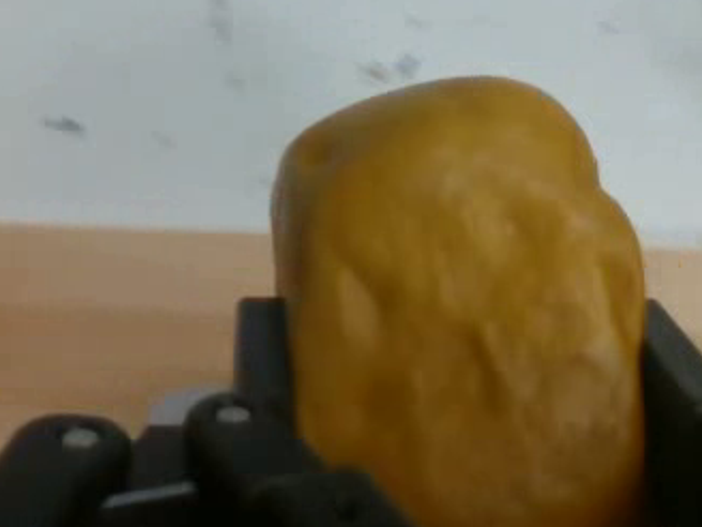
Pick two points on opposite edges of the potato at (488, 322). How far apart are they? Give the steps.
Physical size ≈ 4.2 cm
Endpoints: (290, 335), (643, 312)
Size in the image = √((643 - 290)² + (335 - 312)²) = 354 px
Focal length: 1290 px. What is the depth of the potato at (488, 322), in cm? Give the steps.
Depth = focal length × physical size / size in the image = 1290 × 4.2 / 354 = 15.3 cm
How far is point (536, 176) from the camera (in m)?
0.160
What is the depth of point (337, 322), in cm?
15.5
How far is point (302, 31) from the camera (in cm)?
35.2
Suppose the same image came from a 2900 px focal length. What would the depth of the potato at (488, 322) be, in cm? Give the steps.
Depth = focal length × physical size / size in the image = 2900 × 4.2 / 354 = 34.4 cm
